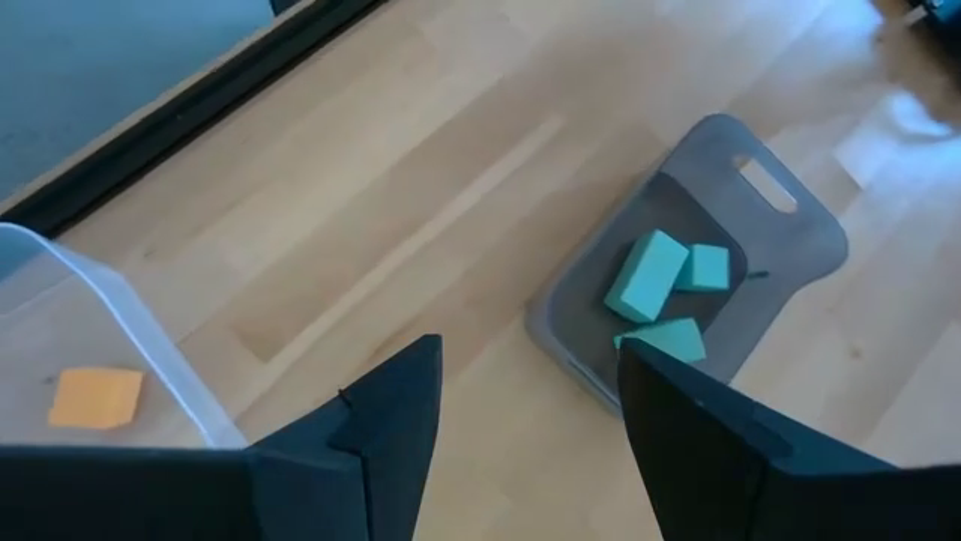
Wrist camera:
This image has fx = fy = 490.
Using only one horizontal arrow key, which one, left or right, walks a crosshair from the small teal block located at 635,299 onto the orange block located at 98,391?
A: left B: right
A
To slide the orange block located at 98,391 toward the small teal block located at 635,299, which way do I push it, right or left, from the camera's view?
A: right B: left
A
